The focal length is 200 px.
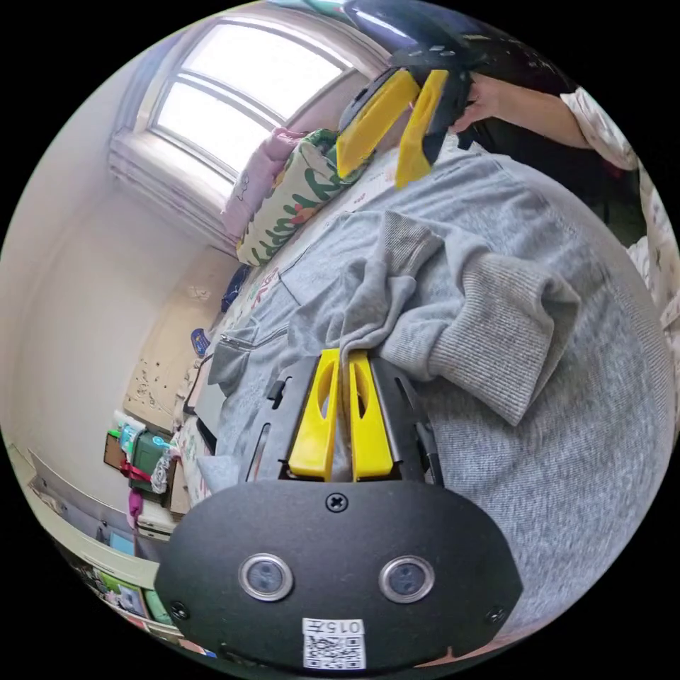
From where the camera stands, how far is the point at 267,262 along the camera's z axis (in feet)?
4.478

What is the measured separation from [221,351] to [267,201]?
39.44 inches

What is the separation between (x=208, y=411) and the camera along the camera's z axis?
2.307 feet

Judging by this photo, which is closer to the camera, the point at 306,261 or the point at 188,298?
the point at 306,261

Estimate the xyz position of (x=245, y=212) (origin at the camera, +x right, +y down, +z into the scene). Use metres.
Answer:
(-0.704, -0.962, 1.132)

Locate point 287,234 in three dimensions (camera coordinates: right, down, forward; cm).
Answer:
(-35.7, -71.9, 112.9)

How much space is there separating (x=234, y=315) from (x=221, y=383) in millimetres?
907

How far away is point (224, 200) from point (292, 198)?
1.211m

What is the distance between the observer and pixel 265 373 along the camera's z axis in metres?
0.397

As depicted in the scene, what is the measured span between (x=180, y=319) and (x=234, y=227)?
1.319m

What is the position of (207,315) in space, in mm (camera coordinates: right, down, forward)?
(-1639, -379, 2046)

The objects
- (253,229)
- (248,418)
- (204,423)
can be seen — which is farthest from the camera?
(253,229)

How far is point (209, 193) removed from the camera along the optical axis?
4.294ft

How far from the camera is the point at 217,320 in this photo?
1.990 meters

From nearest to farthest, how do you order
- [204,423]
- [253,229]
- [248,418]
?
1. [248,418]
2. [204,423]
3. [253,229]

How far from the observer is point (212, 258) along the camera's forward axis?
2169mm

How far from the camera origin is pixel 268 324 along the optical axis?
52.7cm

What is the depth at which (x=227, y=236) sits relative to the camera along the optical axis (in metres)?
1.826

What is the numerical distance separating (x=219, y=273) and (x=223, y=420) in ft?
8.024

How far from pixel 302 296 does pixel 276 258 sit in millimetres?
897

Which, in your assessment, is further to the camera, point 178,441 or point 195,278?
point 195,278

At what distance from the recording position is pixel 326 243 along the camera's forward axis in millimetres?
515

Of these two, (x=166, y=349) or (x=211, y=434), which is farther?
(x=166, y=349)
